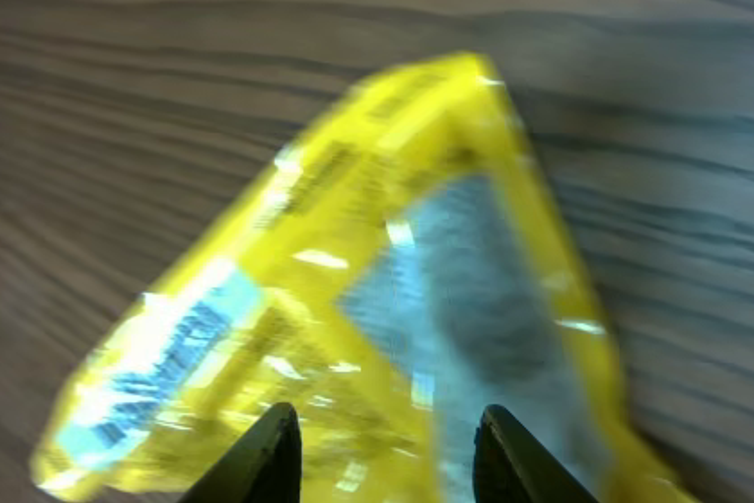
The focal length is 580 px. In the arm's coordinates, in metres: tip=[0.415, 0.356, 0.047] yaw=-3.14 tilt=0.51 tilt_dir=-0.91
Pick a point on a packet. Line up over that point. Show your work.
Packet: at (379, 300)
Where the gripper would land: (445, 367)
Gap right in the picture: about -0.015 m
Gap up in the picture: about 0.016 m
Picture right, in the arm's axes = (cos(yaw), sin(yaw)) = (cos(-3.14), sin(-3.14)) = (-1.000, -0.002)
Picture up, in the arm's axes = (-sin(yaw), cos(yaw)) = (0.002, -1.000)
Move = gap right * picture right + gap up * picture up = -0.015 * (-1.000, -0.002) + 0.016 * (0.002, -1.000) = (0.015, -0.016) m
New position = tip + move = (0.415, 0.356) + (0.015, -0.016) = (0.430, 0.340) m
Distance to move = sqrt(0.015^2 + (-0.016)^2) = 0.022 m
Lined up to begin with (within 0.02 m)? 0.022 >= 0.02, so no
